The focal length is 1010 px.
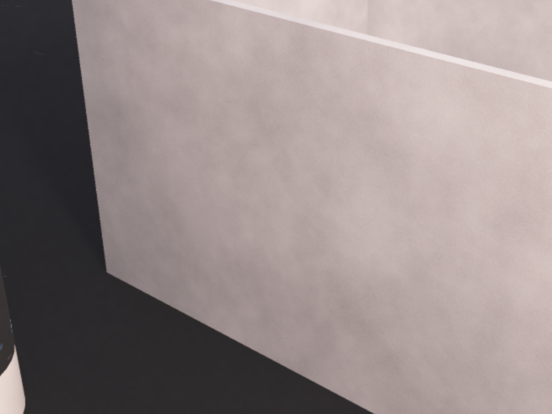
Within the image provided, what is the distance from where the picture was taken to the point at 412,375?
0.54m

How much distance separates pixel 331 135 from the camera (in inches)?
20.04

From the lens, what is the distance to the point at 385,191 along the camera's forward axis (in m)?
0.50

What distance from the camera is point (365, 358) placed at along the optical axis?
22.00 inches

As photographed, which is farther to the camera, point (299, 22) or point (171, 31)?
point (171, 31)

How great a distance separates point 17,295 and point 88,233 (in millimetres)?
87

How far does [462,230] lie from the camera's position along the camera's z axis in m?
0.48

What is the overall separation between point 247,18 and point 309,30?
0.04m

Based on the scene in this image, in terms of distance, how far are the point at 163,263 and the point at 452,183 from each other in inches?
9.74

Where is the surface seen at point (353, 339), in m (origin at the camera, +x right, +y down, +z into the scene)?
(0.043, 0.073, 0.559)

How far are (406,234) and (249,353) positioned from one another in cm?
16.5

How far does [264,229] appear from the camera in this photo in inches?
22.56

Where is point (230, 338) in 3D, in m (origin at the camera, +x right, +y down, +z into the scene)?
(-0.029, 0.083, 0.637)

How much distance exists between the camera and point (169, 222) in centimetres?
63.3

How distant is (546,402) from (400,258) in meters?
0.10

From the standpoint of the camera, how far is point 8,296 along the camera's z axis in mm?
684

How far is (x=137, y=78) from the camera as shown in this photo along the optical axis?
0.60 meters

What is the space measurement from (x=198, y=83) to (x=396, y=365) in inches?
7.45

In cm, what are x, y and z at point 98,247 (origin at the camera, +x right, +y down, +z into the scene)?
(-13.0, 3.0, 73.6)
